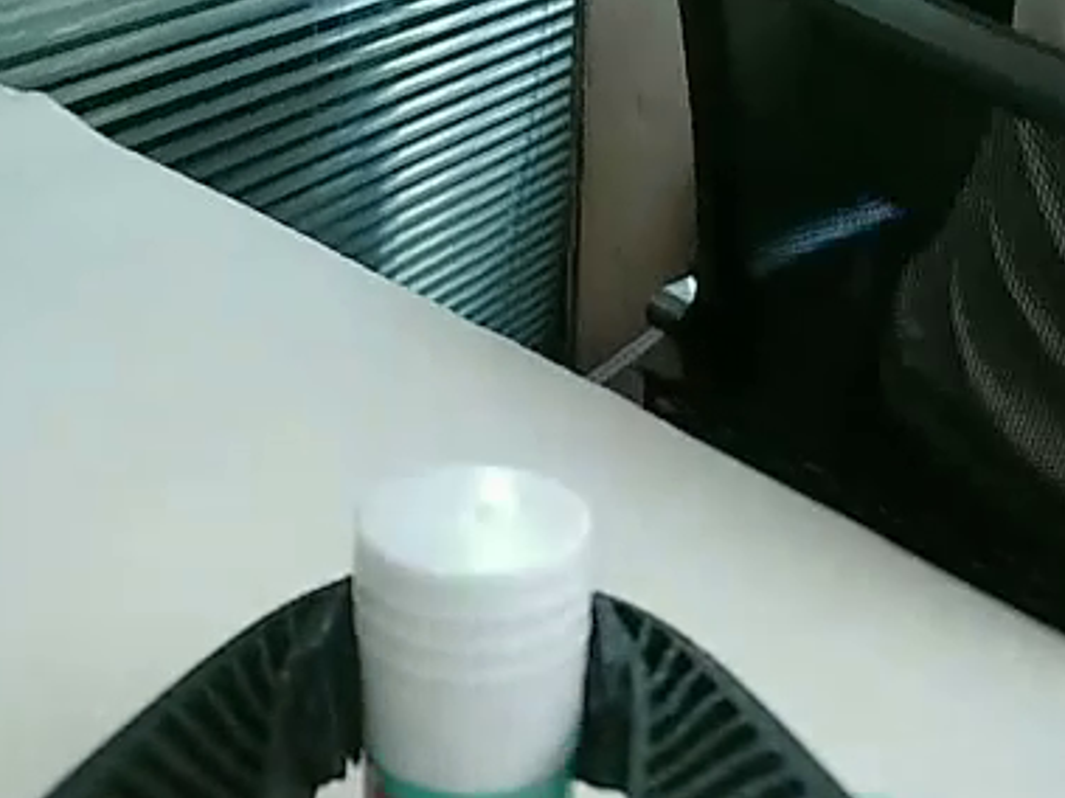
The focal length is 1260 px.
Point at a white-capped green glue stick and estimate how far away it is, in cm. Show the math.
Location: (467, 740)
Endpoints: (363, 786), (566, 786)
Span in pixels = 566 - 363 = 203 px
True span ≈ 2.1 cm
Depth = focal length · true span / span in pixels = 1260 · 2.1 / 203 = 13.0 cm
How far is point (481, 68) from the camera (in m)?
1.11
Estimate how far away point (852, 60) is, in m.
0.59
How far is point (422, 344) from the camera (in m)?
0.58
